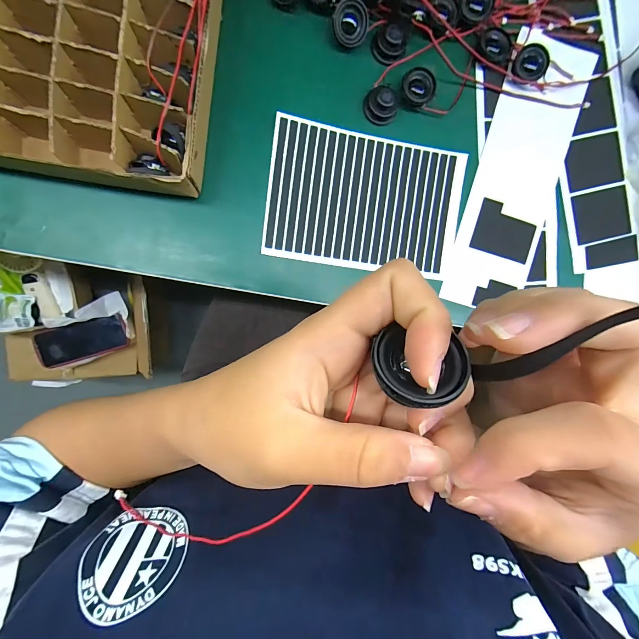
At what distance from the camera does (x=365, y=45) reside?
0.286 metres

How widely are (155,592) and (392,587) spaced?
0.123 metres

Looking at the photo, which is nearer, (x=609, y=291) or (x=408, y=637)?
(x=408, y=637)

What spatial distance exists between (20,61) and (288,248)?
24.3cm

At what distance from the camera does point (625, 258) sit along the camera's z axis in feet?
1.116

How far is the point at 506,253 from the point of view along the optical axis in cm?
31.8

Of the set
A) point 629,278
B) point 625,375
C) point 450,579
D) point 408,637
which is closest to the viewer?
point 625,375

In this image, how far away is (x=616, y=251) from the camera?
0.344 m

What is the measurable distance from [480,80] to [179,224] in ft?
1.020

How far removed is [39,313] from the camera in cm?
67.4

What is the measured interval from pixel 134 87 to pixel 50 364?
0.678 meters

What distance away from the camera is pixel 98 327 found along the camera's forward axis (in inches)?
27.75

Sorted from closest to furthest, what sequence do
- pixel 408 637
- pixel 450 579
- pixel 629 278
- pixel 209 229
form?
pixel 408 637 < pixel 450 579 < pixel 209 229 < pixel 629 278

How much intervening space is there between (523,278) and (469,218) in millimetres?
79

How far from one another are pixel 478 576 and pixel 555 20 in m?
0.467

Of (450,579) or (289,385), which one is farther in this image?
(450,579)

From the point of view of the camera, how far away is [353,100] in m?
0.294

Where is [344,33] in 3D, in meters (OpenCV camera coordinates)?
(0.021, -0.246, 0.276)

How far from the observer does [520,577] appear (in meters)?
0.189

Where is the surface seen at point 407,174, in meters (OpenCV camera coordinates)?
(0.082, -0.136, 0.302)

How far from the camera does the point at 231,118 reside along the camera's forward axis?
0.284m

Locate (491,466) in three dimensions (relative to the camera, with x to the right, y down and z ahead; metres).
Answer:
(0.049, 0.042, 0.092)

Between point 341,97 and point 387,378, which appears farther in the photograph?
point 341,97
